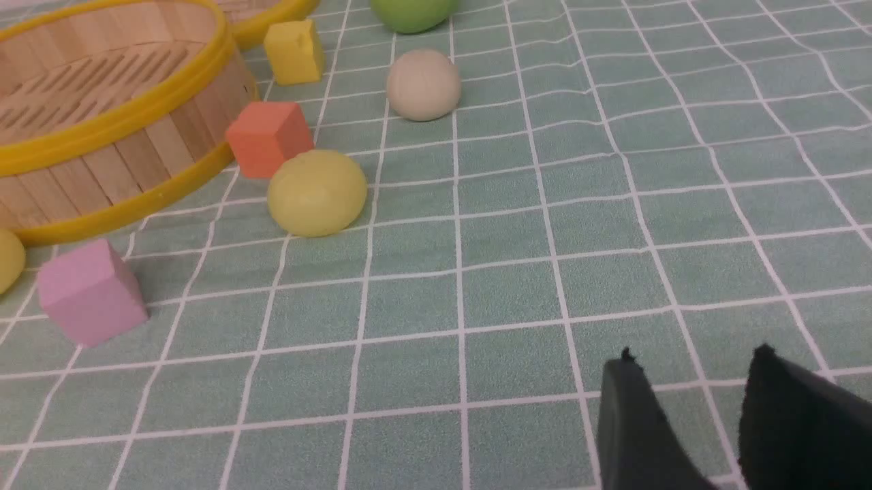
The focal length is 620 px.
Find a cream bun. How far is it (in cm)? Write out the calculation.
Location: (422, 84)
Edge pixels: (386, 87), (460, 82)
Apparent size = sqrt((460 - 386)**2 + (87 - 82)**2) = 74 px
Actual size ~ 5.0 cm
Distance from the camera = focal length * actual size / apparent size = 620 * 5.0 / 74 = 41.9 cm
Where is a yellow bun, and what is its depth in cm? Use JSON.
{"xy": [317, 193], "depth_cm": 33.0}
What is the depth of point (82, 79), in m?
0.507
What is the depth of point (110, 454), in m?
0.274
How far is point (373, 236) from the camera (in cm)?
35.2
